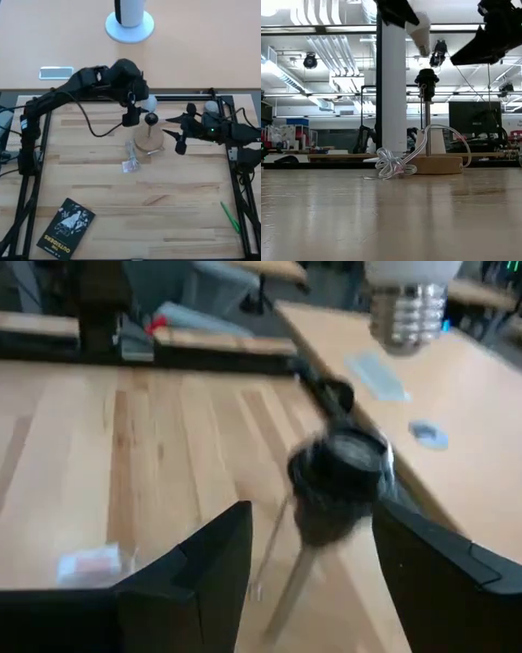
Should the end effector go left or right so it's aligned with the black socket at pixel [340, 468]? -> right
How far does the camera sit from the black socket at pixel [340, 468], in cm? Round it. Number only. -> 14
